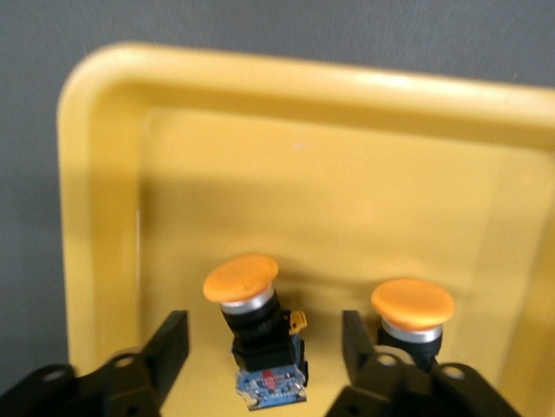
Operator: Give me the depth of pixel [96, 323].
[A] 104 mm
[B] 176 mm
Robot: [B] 176 mm
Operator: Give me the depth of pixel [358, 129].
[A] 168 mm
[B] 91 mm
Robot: [A] 168 mm
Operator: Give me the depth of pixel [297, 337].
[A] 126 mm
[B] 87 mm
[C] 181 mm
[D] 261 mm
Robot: [C] 181 mm
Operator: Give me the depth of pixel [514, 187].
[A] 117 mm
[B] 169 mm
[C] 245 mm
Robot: [B] 169 mm
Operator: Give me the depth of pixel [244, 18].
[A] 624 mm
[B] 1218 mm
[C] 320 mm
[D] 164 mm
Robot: [D] 164 mm
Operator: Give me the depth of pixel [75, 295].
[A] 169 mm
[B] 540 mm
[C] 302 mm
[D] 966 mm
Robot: [A] 169 mm
